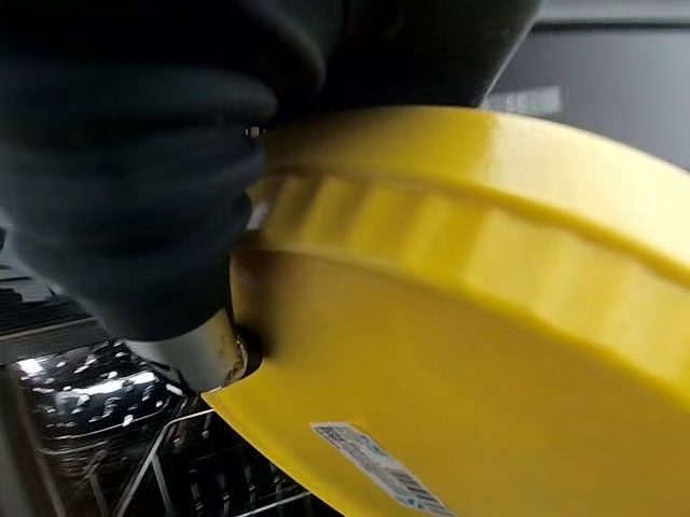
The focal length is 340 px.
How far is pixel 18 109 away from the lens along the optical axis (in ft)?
0.148

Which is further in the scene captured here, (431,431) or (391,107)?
(431,431)

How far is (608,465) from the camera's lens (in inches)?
3.56

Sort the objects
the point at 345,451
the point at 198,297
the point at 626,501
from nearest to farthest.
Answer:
1. the point at 198,297
2. the point at 626,501
3. the point at 345,451

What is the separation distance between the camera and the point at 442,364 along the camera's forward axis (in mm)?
90

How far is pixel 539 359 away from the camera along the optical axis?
7.3 cm

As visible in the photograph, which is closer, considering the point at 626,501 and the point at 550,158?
the point at 550,158

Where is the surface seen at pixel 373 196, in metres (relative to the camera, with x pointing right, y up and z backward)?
(0.009, 0.016, -0.067)

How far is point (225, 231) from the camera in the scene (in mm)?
67

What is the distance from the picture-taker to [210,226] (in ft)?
0.211

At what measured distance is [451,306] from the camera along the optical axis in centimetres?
7.2

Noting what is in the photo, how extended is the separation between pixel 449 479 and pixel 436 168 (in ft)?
0.430

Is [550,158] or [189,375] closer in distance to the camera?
[550,158]

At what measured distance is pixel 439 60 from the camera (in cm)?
6.6

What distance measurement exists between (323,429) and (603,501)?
4.03 inches

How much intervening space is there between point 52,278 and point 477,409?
0.108 meters

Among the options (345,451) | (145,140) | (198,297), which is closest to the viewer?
(145,140)

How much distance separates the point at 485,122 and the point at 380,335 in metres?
0.056

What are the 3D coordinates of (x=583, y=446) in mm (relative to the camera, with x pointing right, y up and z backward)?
(67, -45, -89)

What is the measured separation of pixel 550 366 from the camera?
0.241 feet

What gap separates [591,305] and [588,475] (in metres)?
0.077

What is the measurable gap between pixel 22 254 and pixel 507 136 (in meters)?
0.094

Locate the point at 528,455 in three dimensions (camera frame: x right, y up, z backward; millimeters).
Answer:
(61, -55, -104)
